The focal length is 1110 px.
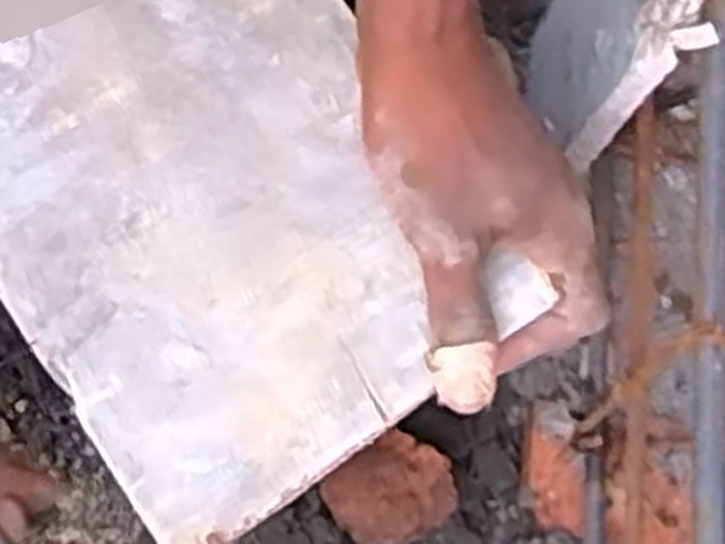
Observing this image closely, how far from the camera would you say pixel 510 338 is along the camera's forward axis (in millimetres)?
431

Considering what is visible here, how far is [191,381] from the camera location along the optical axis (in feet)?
1.372

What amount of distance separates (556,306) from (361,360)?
78mm

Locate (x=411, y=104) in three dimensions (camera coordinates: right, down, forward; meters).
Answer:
(0.017, -0.059, 0.385)

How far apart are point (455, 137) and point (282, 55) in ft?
0.309

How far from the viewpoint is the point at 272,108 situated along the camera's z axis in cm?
43.9

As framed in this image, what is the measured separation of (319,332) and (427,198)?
70mm

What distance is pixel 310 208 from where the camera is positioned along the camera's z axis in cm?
43.6

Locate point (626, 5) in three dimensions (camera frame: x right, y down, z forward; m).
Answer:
(0.111, -0.113, 0.471)

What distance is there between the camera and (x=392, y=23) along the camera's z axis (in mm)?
380

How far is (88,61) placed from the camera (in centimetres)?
43.5

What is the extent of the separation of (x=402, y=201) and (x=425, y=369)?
68 millimetres

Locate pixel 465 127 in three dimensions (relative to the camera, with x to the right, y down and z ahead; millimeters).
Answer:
(35, -51, 386)

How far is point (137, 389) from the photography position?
0.416 meters

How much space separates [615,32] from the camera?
0.476 m

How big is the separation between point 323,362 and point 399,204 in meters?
0.068

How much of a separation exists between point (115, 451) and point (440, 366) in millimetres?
124

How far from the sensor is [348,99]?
0.442 metres
